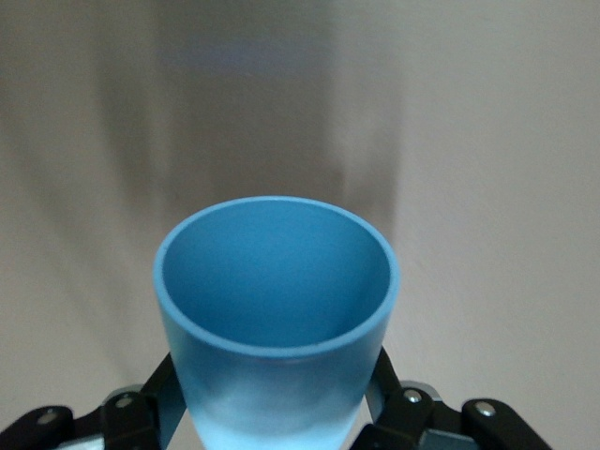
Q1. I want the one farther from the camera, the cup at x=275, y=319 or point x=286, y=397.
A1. Looks like the cup at x=275, y=319.

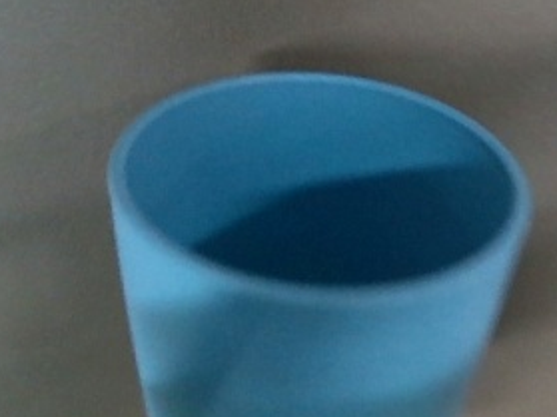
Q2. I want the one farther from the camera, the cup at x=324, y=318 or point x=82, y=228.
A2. Looks like point x=82, y=228.

